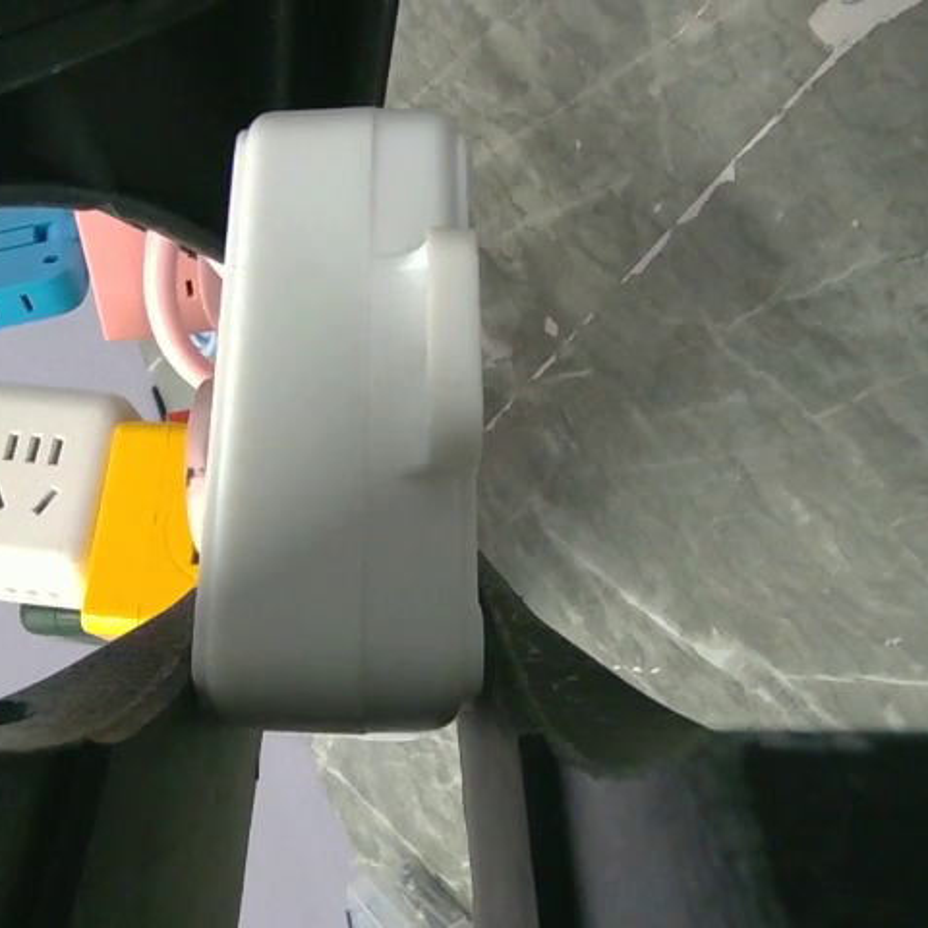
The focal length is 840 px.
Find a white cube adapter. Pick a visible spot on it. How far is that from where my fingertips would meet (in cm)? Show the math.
Where the fingertips would meet: at (367, 567), depth ≈ 14.9 cm
White cube adapter: at (339, 623), depth ≈ 9.0 cm
Ahead = object depth - fingertip depth = 9.0 - 14.9 = -5.9 cm
Right of the fingertips ≈ -0.1 cm
Down from the fingertips ≈ -0.1 cm
Distance = √(ahead² + right² + down²) = √((-5.9)² + (-0.1)² + (-0.1)²) = 5.9 cm
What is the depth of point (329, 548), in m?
0.091
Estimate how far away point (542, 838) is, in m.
0.060
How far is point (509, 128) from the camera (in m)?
0.281
